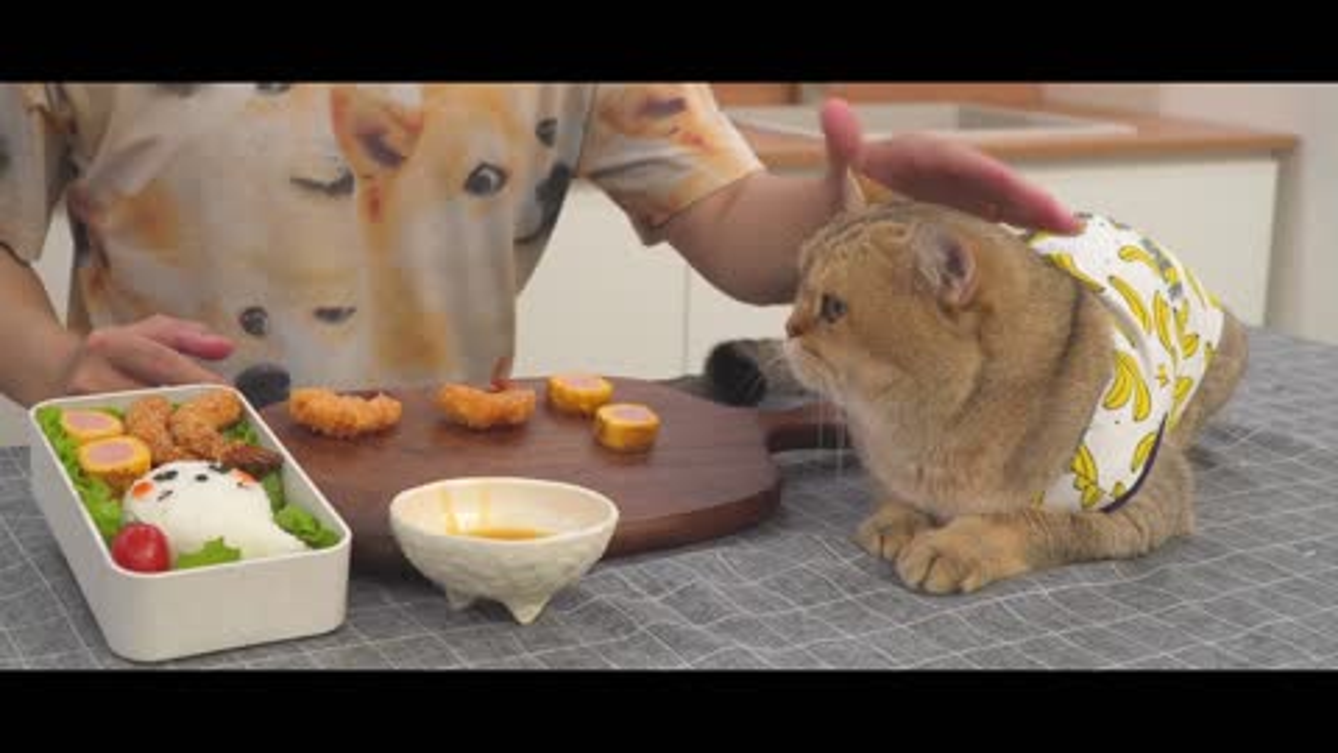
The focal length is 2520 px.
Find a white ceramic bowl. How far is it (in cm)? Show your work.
Location: (503, 561)
Opposite edges: (394, 534), (609, 539)
Size in the image = sqrt((609 - 394)^2 + (539 - 534)^2) = 215 px
Physical size ≈ 10.4 cm
Depth = focal length * physical size / size in the image = 2520 * 10.4 / 215 = 121.9 cm
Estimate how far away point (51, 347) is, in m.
1.502
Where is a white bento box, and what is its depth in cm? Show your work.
Location: (193, 589)
Opposite edges: (37, 503), (344, 617)
Size in the image = sqrt((344 - 37)^2 + (617 - 503)^2) = 327 px
Physical size ≈ 15.3 cm
Depth = focal length * physical size / size in the image = 2520 * 15.3 / 327 = 117.9 cm
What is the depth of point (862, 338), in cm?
135.1
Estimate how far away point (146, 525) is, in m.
1.188
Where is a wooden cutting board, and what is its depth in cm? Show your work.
Location: (564, 447)
Opposite edges: (302, 464), (843, 442)
Size in the image = sqrt((843 - 302)^2 + (464 - 442)^2) = 541 px
Physical size ≈ 29.7 cm
Depth = focal length * physical size / size in the image = 2520 * 29.7 / 541 = 138.3 cm
